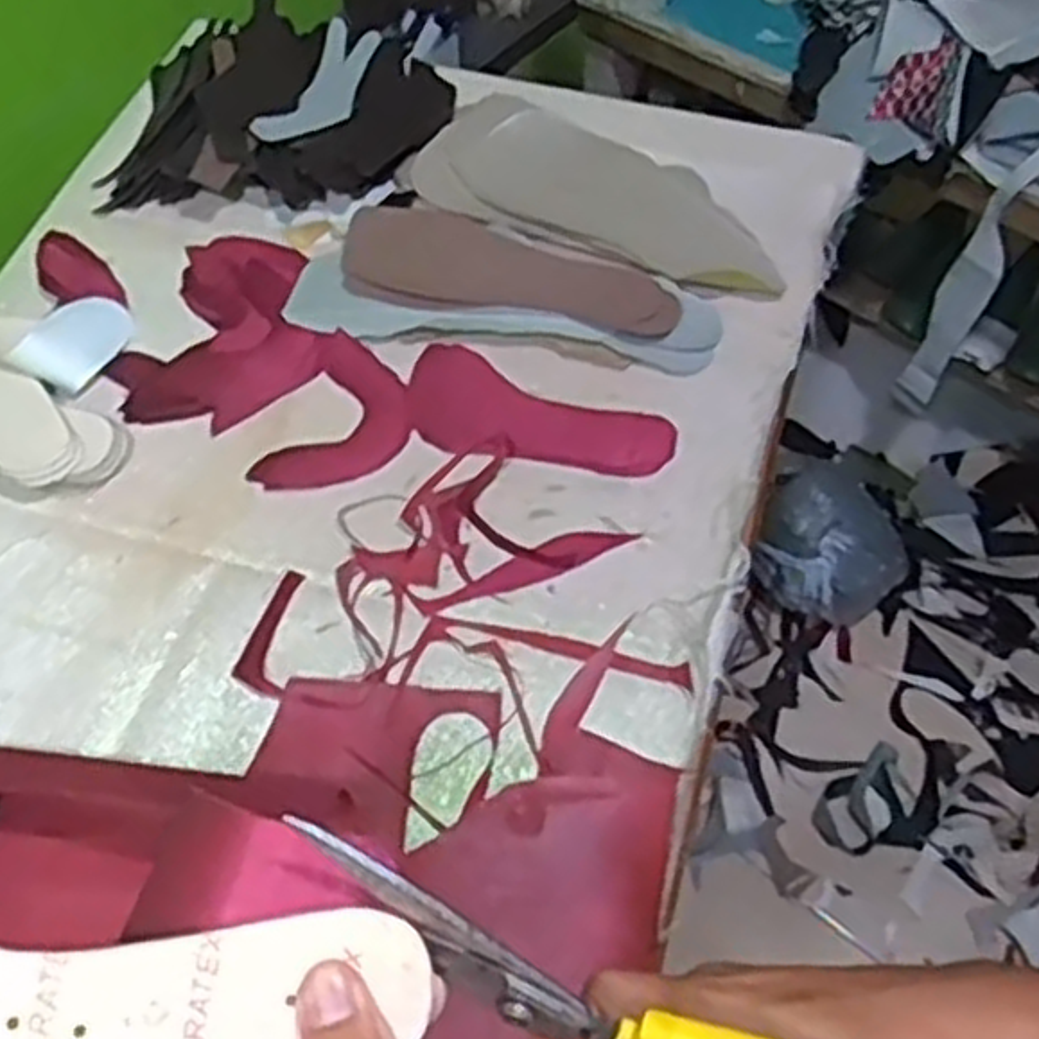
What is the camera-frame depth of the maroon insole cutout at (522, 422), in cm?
84.3
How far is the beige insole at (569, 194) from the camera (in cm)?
94.0
